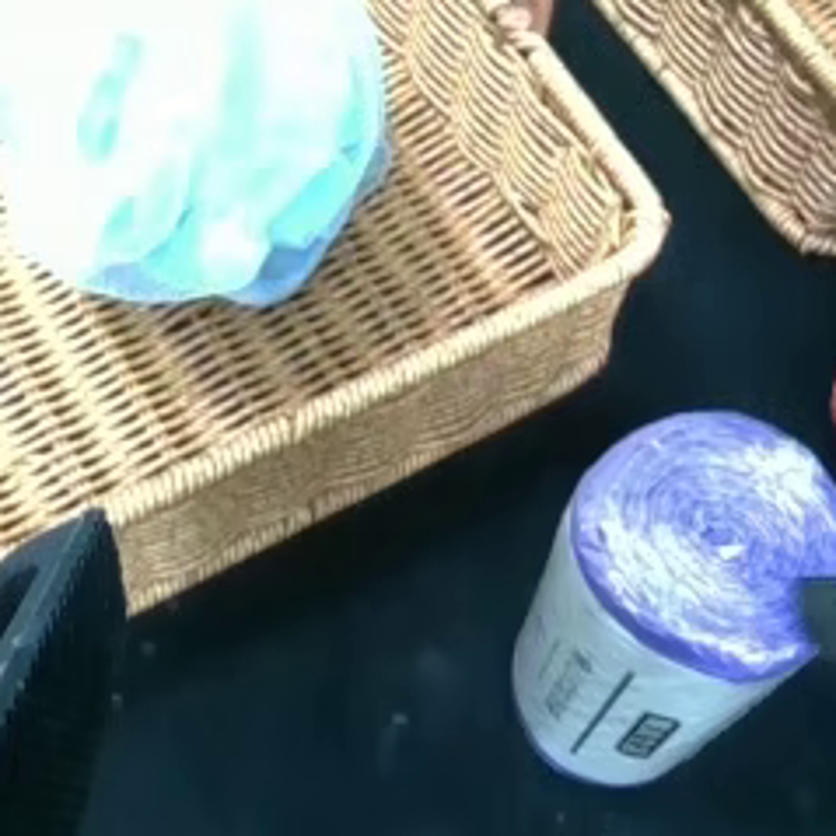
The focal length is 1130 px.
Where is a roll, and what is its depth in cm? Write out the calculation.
Location: (704, 519)
Opposite edges: (553, 540), (795, 667)
Size in pixels = sqrt((795 - 553)**2 + (667 - 540)**2) = 273 px
True size ~ 5.9 cm
Depth = focal length * true size / size in pixels = 1130 * 5.9 / 273 = 24.4 cm
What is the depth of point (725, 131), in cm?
43.3
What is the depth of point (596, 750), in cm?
31.0
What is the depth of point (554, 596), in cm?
27.1
